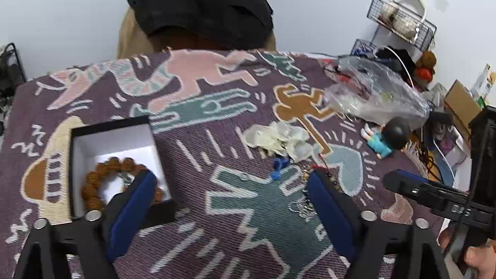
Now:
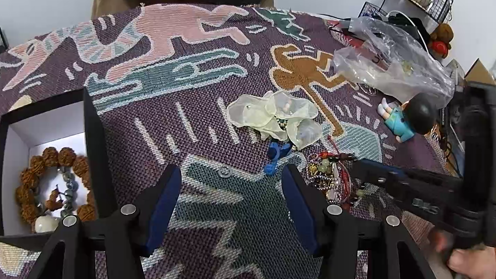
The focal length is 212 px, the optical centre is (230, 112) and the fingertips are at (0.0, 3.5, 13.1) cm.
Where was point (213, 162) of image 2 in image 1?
[235, 170]
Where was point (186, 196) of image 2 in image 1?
[218, 192]
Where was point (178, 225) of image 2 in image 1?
[213, 212]
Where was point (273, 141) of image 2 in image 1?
[276, 156]
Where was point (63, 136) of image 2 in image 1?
[124, 149]
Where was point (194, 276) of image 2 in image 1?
[226, 247]
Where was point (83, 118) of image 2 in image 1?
[150, 136]
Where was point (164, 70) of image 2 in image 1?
[194, 105]
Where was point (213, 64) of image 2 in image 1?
[231, 102]
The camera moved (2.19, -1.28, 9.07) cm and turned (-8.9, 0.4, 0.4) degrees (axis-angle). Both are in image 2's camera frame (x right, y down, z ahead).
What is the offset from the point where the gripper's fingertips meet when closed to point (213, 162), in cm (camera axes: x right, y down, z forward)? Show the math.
Same point in image 1: (235, 170)
Lens distortion: small
Without the rotation = (235, 170) rotated by (8.9, -0.4, -0.4) degrees = (234, 136)
Disparity in y = 136 - 162 = -26 px
Pixels from centre = 136 - 112 = 24 px
Depth = (focal length · move down - pixels from centre · move ahead) / disparity = (212 · (-1.28) - 24 · 9.07) / (-26) = (-271.36 - 217.68) / (-26) = -489.04 / (-26) = 18.8 cm
Right of the camera = (x - centre x) · depth / focal length = (213 - 230) · 18.8 / 212 = -1.5 cm
Down from the camera = (y - centre y) · depth / focal length = (162 - 112) · 18.8 / 212 = 4.4 cm
From the fingertips = (right, down, depth) - fingertips = (-1.5, 4.4, 18.8) - (0.0, 3.5, 13.1) = (-1.5, 0.9, 5.7) cm
Between the fingers? no
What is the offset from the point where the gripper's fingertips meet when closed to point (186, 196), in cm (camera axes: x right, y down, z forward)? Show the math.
Same point in image 1: (218, 192)
Lens distortion: small
Without the rotation = (218, 192) rotated by (8.9, -0.4, -0.4) degrees = (217, 156)
Disparity in y = 156 - 196 = -40 px
Pixels from centre = 156 - 112 = 44 px
Depth = (focal length · move down - pixels from centre · move ahead) / disparity = (212 · (-1.28) - 44 · 9.07) / (-40) = (-271.36 - 399.08) / (-40) = -670.44 / (-40) = 16.8 cm
Right of the camera ≈ -3.7 cm
Down from the camera ≈ 7.1 cm
From the fingertips = (right, down, depth) - fingertips = (-3.7, 7.1, 16.8) - (0.0, 3.5, 13.1) = (-3.7, 3.6, 3.7) cm
Between the fingers? no
